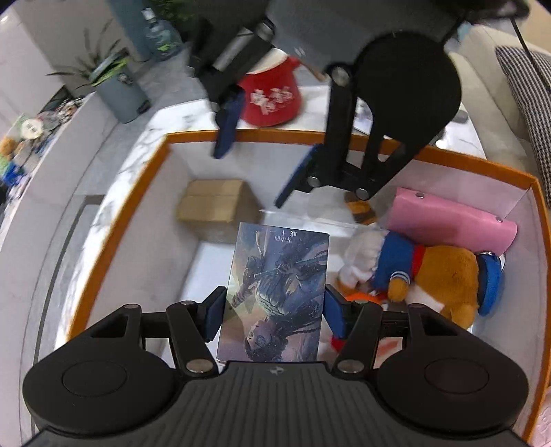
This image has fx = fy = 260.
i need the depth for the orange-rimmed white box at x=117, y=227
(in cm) 20.0 cm
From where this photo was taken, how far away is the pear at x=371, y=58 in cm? not found
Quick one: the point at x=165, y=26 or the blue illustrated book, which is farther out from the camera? the point at x=165, y=26
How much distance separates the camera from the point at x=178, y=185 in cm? 24.6 cm
